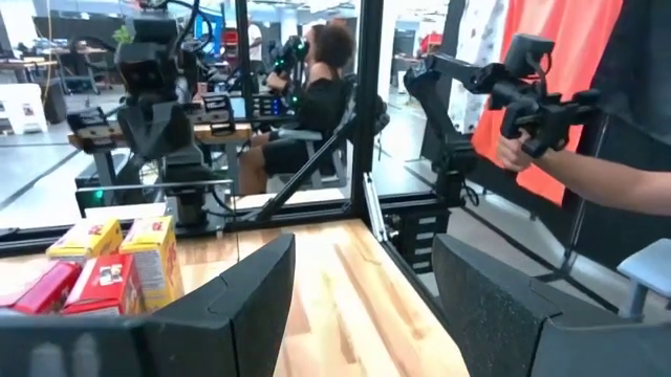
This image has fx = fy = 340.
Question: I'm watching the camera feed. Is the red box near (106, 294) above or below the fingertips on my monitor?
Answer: In the image, the red box near (106, 294) is below the fingertips.

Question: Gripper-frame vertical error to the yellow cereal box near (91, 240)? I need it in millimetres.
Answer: It's 117 millimetres down in the gripper's frame.

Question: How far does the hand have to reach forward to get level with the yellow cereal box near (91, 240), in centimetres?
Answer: Estimated 22.4 centimetres.

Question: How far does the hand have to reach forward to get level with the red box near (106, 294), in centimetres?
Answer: Estimated 13.9 centimetres.

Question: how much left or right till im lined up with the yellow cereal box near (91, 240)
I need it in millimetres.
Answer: 275 millimetres left or so.

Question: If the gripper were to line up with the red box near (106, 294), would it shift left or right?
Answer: Left, that's it.

